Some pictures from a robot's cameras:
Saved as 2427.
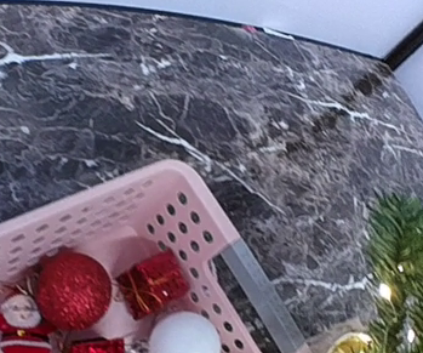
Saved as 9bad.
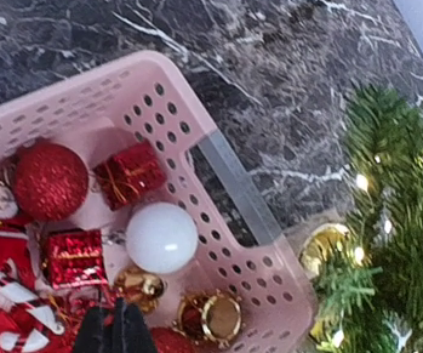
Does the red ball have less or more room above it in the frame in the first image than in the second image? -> More.
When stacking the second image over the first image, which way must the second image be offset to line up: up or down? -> Down.
